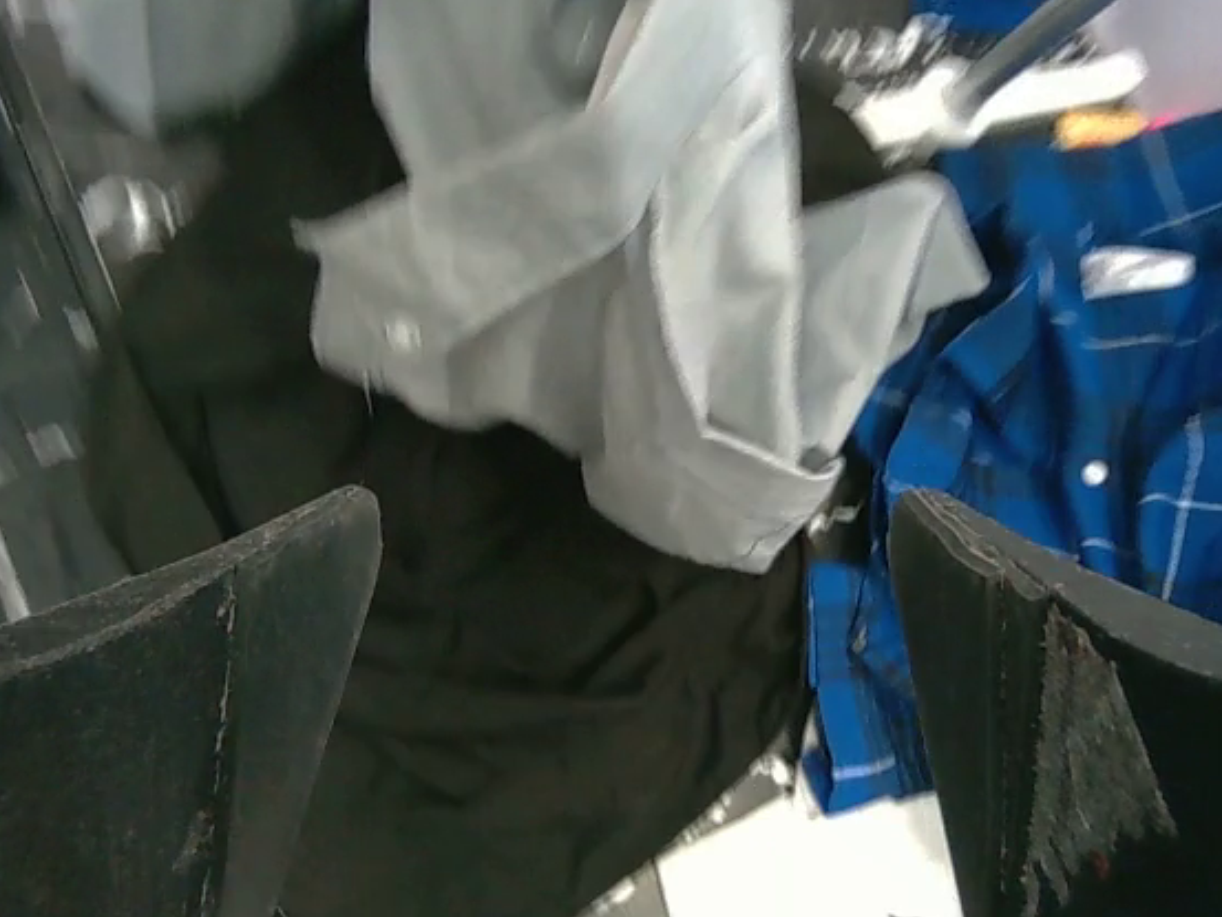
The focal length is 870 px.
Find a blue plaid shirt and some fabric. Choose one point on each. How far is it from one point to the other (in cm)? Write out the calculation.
Blue plaid shirt: pixel (1181, 434), depth ≈ 47.5 cm
Fabric: pixel (562, 688), depth ≈ 40.8 cm
Difference across the image ≈ 35.1 cm
Depth difference = 47.5 - 40.8 = 6.7 cm
Straight-line distance = √(difference across the image² + depth difference²) = √(35.1² + 6.7²) = 35.7 cm
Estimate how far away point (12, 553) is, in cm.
37.0
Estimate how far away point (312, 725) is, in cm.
11.9
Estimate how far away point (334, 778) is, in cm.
37.6
